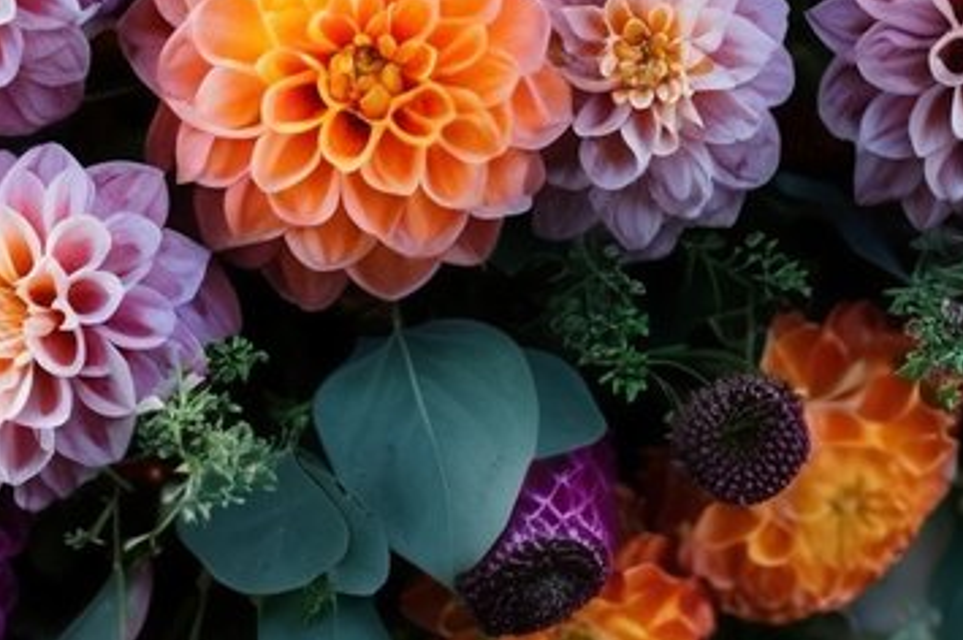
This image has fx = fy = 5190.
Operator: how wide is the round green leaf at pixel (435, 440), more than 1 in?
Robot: yes
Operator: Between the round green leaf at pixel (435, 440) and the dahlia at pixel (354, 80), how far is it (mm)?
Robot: Approximately 92 mm.
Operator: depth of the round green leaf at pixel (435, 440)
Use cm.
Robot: The round green leaf at pixel (435, 440) sits about 127.6 cm away.
